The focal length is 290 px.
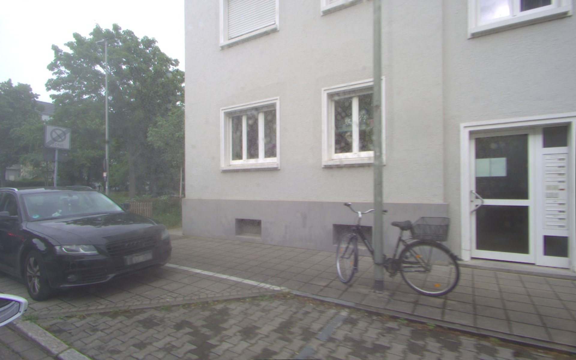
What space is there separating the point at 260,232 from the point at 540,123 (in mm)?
5709

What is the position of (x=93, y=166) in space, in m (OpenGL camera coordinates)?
(-24.92, 2.30, -37.60)

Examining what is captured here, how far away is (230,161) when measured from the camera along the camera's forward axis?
25.7ft

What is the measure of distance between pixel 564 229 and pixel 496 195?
0.99m

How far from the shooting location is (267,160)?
7.24m

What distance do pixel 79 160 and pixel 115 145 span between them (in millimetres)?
5781

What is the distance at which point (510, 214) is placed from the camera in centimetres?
481

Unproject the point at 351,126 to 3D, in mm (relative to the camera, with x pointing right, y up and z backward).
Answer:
(1394, 1256, -6537)

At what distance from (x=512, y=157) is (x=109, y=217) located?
6.56m

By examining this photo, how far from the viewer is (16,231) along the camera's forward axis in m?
4.13

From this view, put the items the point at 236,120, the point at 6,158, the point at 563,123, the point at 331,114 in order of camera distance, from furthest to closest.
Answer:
the point at 6,158 > the point at 236,120 > the point at 331,114 > the point at 563,123

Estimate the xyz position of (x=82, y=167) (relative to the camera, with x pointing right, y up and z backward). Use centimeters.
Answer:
(-2969, 245, -4252)

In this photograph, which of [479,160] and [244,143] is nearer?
[479,160]

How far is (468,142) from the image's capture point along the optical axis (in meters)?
5.00

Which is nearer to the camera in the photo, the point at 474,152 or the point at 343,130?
the point at 474,152

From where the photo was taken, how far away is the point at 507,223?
4856 mm

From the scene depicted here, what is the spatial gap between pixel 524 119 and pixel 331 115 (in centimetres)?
327

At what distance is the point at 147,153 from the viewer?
97.5 ft

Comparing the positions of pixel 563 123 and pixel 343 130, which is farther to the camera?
pixel 343 130

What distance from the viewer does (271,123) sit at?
764cm

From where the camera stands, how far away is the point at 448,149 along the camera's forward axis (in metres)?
5.16

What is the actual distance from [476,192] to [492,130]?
3.36ft

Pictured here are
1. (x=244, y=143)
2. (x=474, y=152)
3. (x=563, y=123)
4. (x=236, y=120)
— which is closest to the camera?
(x=563, y=123)
